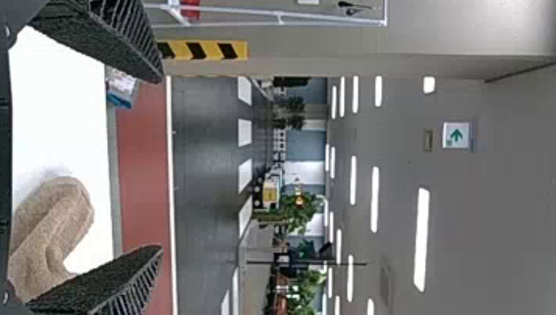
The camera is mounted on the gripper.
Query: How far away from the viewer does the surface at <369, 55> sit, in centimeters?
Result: It's 202.7 cm away.
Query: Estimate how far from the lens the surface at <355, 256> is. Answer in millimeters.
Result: 8385 mm or so.
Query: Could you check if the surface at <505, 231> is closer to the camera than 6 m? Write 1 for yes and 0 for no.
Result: 1
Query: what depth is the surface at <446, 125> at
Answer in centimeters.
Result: Somewhere near 292.1 cm.
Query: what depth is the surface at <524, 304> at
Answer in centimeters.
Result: Around 222.7 cm.
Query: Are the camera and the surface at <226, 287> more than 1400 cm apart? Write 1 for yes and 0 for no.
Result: 0
